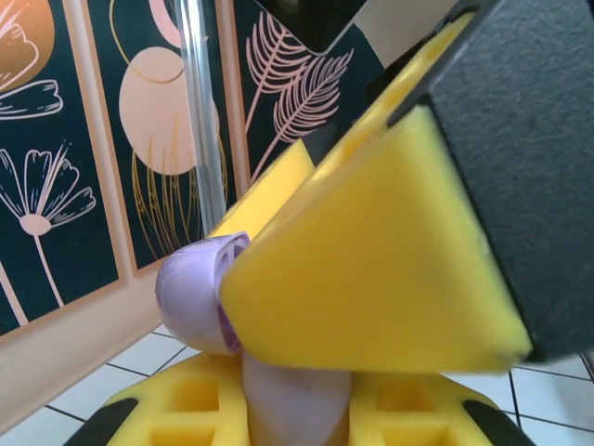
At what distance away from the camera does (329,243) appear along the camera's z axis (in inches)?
1.86

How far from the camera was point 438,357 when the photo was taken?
0.05 meters

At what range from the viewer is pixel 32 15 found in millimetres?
510

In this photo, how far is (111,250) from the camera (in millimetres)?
643

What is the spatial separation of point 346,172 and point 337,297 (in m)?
0.02

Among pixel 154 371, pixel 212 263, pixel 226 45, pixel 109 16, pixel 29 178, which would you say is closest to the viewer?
pixel 212 263

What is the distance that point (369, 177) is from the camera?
43 mm

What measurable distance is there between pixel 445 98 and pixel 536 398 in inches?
22.53

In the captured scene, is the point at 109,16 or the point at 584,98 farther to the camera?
the point at 109,16

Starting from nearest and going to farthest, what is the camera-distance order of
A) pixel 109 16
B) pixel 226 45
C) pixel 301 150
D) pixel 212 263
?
pixel 212 263 → pixel 301 150 → pixel 109 16 → pixel 226 45

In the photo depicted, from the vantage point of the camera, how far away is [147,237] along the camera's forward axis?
71.7 centimetres

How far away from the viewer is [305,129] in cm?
74.7

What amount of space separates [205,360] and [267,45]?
762 millimetres

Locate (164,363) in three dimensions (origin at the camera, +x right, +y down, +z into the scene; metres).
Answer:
(-0.212, 0.225, 0.593)

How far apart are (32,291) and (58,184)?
16.1 cm

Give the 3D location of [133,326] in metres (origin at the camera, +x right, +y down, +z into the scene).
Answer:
(-0.306, 0.192, 0.690)

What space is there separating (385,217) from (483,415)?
40 millimetres

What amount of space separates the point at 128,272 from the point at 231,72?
45.8 cm

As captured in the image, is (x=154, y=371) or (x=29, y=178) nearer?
(x=29, y=178)

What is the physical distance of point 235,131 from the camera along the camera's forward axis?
814mm

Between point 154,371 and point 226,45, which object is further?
point 226,45

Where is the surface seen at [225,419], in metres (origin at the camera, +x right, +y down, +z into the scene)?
(-0.011, 0.031, 0.058)

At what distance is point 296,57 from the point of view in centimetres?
71.4
